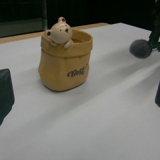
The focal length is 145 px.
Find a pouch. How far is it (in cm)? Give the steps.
Position in the image: (64, 61)
Edges: (41, 52), (89, 56)
Span in pixels = √((89 - 41)² + (56 - 52)²) = 48 px
Physical span ≈ 7.2 cm
Distance = focal length × physical span / span in pixels = 145 × 7.2 / 48 = 21.8 cm
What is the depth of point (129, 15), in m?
1.197
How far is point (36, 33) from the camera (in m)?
0.516
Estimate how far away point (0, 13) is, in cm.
171.5
